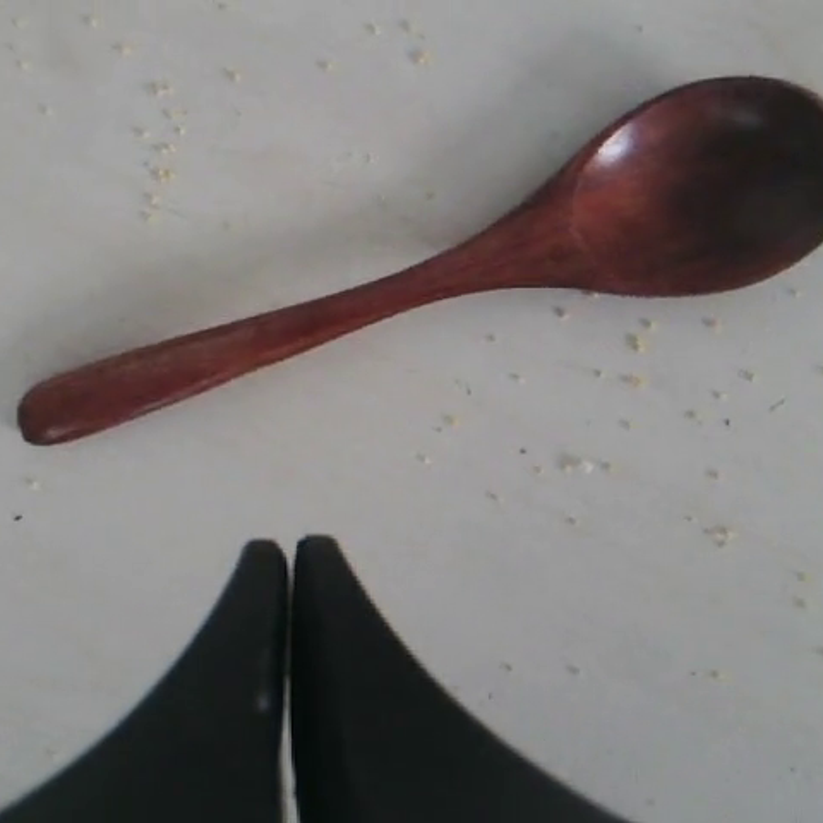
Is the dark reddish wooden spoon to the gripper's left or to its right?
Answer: It's right for the dark reddish wooden spoon.
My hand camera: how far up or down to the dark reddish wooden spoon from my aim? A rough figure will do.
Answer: Nudge it 49 mm up.
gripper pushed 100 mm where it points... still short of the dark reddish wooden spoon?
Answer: no
